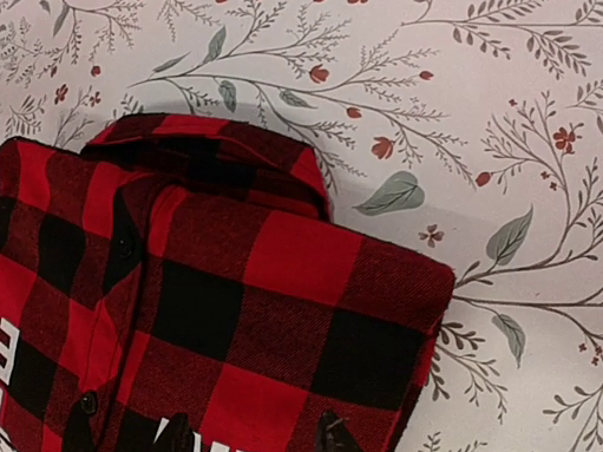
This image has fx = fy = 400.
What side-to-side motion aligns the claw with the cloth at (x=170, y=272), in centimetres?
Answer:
Estimate: 3.6 centimetres to the left.
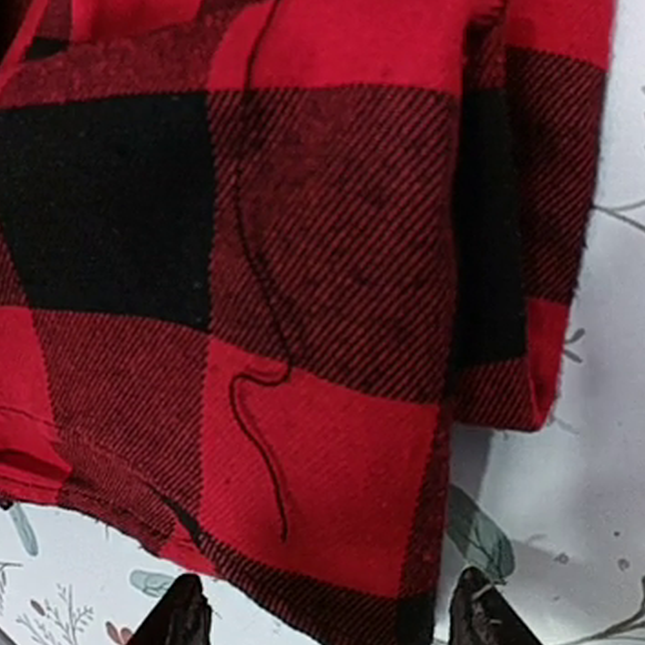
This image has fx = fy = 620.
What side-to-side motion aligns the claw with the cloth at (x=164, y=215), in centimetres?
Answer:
Estimate: 2.4 centimetres to the left.
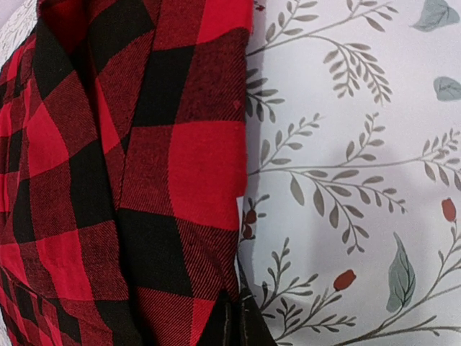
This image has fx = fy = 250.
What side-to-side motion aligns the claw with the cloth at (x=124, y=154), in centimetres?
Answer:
Estimate: 5.0 centimetres to the left.
